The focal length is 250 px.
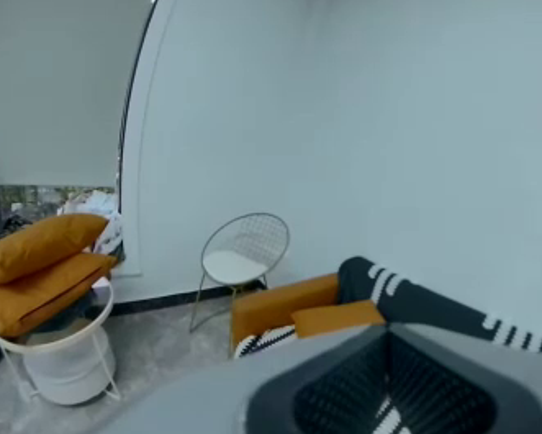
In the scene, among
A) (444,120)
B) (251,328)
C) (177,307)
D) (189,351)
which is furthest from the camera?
(177,307)

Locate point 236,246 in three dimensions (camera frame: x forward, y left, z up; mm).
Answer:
(1893, 252, -212)

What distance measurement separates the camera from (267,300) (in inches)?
45.88

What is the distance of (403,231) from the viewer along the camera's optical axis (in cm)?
108.2

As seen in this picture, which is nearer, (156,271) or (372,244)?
(372,244)

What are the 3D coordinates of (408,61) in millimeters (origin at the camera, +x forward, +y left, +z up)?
(995, -640, 822)

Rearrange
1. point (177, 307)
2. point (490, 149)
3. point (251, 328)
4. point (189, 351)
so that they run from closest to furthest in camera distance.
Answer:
point (490, 149) → point (251, 328) → point (189, 351) → point (177, 307)

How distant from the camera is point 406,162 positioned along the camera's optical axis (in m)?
1.05

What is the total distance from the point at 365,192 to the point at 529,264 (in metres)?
0.88

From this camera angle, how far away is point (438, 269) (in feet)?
3.06

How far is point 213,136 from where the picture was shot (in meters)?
1.68

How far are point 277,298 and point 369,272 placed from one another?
0.49 m

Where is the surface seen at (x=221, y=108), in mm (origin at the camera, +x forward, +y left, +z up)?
(1650, 354, 700)

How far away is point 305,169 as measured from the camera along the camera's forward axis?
1652 millimetres

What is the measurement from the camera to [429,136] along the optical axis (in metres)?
0.94

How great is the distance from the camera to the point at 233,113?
168.5cm

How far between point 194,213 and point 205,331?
2.613 feet

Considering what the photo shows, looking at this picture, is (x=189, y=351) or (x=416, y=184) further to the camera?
(x=189, y=351)

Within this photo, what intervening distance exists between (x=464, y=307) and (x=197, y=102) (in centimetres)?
188.2

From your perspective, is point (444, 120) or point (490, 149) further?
point (444, 120)

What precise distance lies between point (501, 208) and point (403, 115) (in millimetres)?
668

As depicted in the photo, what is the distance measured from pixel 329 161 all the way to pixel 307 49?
91.6 centimetres

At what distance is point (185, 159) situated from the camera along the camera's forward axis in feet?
5.46
